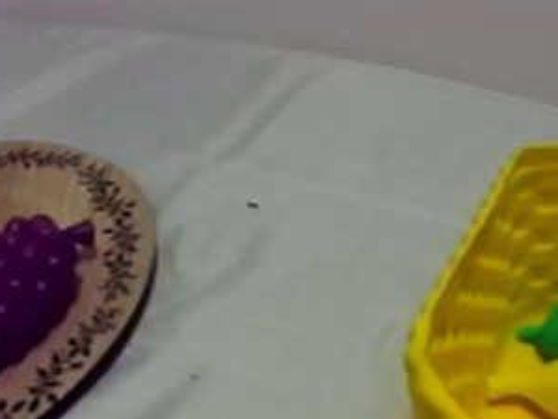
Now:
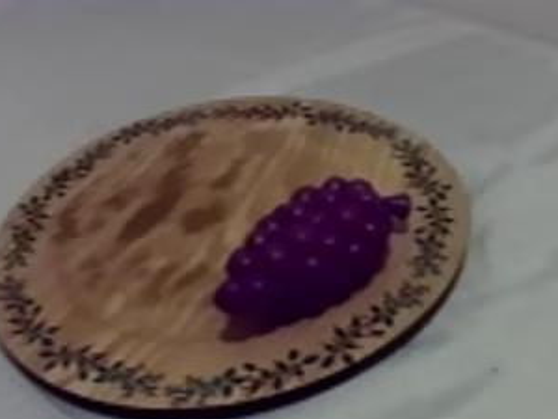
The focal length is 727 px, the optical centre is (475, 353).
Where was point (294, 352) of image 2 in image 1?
[3, 403]
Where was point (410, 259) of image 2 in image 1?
[101, 284]
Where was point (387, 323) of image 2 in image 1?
[85, 353]
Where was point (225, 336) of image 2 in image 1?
out of view
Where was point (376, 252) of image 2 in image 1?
[66, 284]
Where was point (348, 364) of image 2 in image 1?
[53, 403]
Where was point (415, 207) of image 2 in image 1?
[101, 231]
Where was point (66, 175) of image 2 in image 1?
out of view
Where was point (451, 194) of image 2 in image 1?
[135, 210]
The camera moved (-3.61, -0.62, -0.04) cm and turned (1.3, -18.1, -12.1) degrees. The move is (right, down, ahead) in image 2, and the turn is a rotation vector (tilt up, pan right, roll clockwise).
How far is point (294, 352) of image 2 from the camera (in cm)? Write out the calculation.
Same point in image 1: (3, 403)
Lens distortion: too large to triangulate
Depth by eye: about 34.5 cm
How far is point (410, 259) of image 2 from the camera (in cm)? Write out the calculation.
Same point in image 1: (101, 284)
Lens distortion: too large to triangulate
Depth by eye: about 39.9 cm
